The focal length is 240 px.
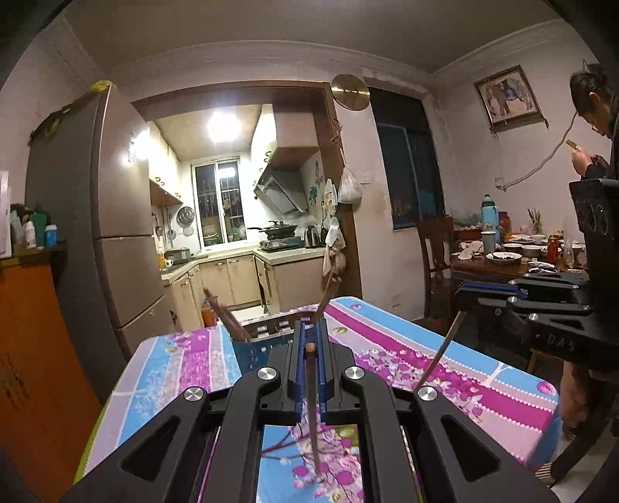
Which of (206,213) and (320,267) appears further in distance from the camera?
(206,213)

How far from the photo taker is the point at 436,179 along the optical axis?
204.1 cm

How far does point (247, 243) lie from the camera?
140.09 inches

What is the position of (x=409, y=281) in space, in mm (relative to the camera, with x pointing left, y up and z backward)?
(-841, -143, -1874)

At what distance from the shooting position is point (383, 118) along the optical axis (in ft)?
5.732

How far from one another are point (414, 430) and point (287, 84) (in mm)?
1905

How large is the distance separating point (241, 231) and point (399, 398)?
3759 mm

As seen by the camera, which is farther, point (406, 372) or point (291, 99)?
point (291, 99)

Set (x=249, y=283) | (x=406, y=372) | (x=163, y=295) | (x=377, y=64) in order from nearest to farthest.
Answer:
1. (x=406, y=372)
2. (x=163, y=295)
3. (x=377, y=64)
4. (x=249, y=283)

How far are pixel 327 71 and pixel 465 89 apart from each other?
138.4 centimetres

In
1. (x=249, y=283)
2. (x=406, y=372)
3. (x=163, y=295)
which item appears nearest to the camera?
(x=406, y=372)

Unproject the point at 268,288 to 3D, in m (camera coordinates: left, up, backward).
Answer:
(0.389, -0.239, -2.272)

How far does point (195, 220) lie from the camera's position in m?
3.255

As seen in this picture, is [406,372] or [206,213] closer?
[406,372]

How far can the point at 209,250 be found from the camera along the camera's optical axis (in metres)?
3.396

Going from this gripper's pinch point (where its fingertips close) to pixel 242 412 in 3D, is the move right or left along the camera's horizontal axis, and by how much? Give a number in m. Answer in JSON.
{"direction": "left", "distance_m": 0.020}

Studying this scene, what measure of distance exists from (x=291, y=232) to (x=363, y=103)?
143.6 cm

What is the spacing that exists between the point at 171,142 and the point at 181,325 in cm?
220.1

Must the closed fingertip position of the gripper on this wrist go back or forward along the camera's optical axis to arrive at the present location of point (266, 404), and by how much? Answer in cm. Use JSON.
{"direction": "back", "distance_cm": 6.2}

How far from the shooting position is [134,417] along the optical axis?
28.3 centimetres

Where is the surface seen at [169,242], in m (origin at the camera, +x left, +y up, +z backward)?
(2.032, 0.309, -3.048)

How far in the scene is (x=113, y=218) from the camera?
2.314 feet

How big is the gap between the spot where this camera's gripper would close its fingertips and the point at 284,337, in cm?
20.8

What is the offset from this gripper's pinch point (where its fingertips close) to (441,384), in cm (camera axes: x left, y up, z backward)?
(-22.8, -17.2, -19.4)

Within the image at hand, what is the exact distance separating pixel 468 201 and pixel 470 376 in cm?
223.9

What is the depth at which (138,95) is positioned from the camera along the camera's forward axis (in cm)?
104.1

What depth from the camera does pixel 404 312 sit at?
1.896 m
